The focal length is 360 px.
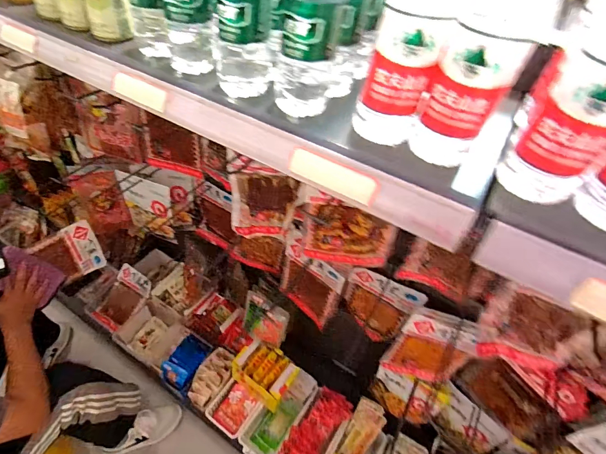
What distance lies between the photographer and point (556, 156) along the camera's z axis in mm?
332

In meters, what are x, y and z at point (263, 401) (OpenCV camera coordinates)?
(-0.132, 0.565, 1.156)

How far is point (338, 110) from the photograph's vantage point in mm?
475

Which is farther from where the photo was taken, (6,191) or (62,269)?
(6,191)

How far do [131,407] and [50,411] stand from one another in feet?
0.994

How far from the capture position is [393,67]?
35.7cm

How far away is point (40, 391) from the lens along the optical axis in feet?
2.693

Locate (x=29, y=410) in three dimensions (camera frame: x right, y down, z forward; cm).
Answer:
(-64.3, 43.2, 77.6)

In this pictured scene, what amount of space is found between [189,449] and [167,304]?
3.023 ft

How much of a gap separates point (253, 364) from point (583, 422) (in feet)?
2.561

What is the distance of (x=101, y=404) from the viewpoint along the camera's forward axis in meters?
0.922

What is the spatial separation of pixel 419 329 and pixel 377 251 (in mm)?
209

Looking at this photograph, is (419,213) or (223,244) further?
(223,244)

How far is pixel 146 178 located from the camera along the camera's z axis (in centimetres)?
99.8

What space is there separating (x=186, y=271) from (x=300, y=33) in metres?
1.074

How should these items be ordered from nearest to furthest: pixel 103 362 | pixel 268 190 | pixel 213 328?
pixel 268 190 < pixel 213 328 < pixel 103 362

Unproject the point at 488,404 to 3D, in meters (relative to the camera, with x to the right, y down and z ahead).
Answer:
(0.429, 0.418, 0.901)

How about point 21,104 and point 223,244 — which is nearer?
point 21,104

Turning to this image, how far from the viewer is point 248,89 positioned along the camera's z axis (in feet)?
1.469

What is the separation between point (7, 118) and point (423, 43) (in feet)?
3.218

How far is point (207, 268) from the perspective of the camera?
50.45 inches

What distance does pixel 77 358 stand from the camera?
1.421 metres

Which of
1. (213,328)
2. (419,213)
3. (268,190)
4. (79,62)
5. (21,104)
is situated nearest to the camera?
(419,213)
